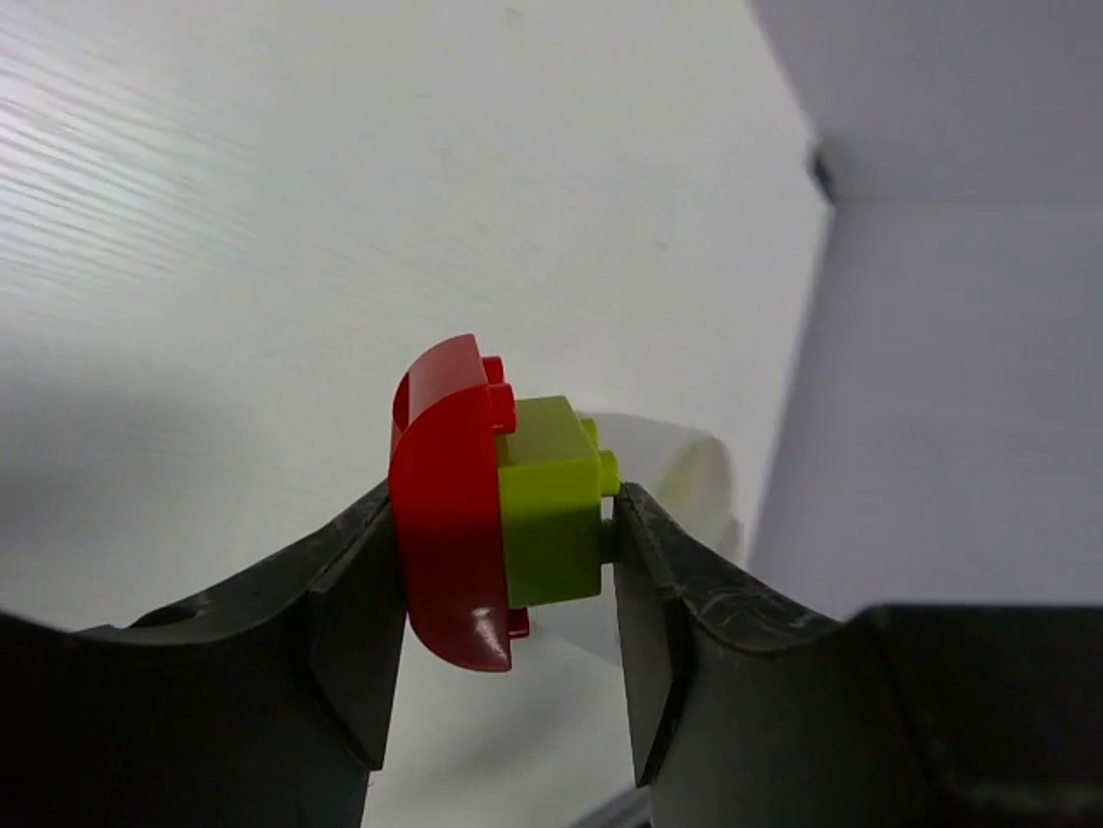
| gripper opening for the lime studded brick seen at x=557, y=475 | 0.02 meters |
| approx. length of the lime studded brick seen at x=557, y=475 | 0.04 meters |
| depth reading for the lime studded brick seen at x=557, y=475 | 0.12 meters |
